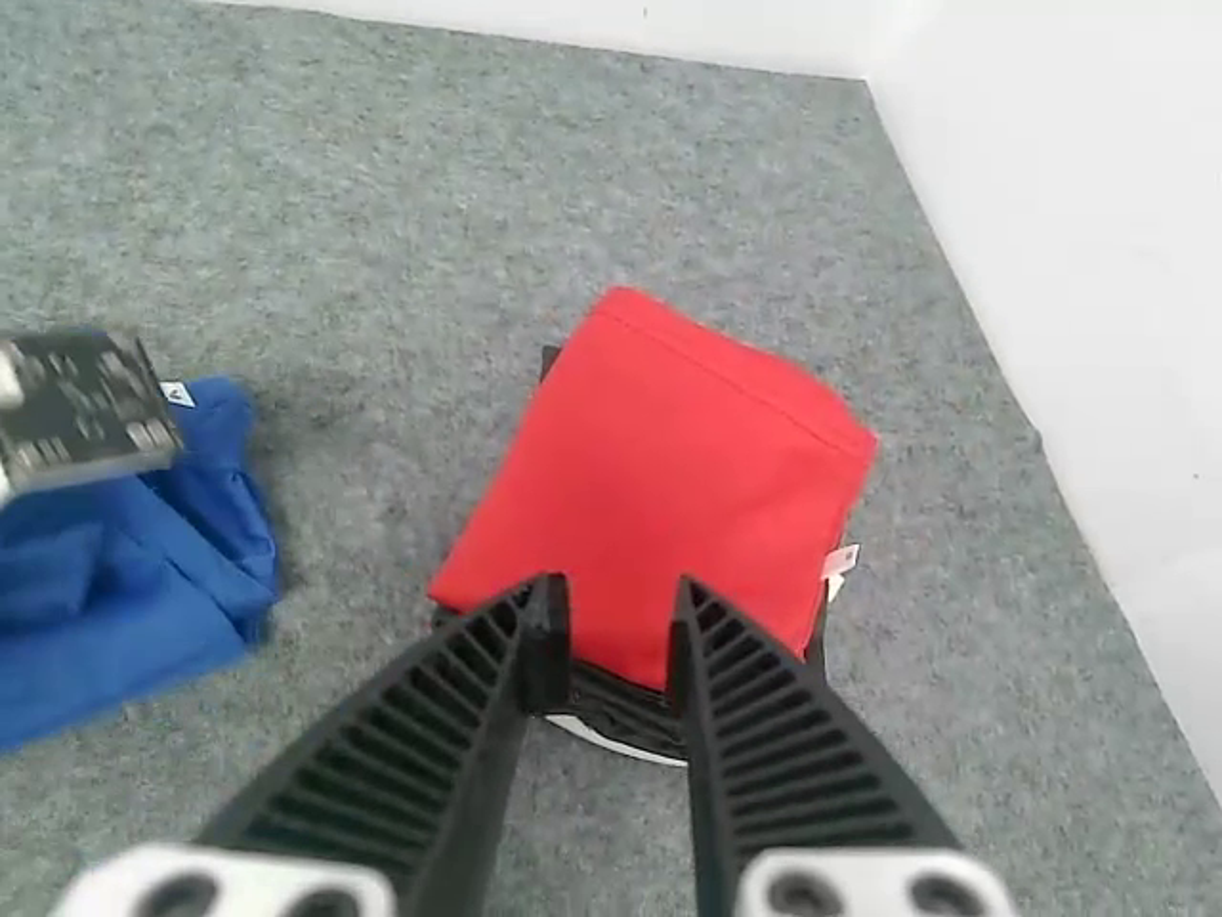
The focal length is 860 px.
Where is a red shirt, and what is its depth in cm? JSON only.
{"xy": [659, 461], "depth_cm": 35.5}
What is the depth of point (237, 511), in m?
0.333
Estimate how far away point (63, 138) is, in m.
0.399
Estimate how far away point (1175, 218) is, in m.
0.431
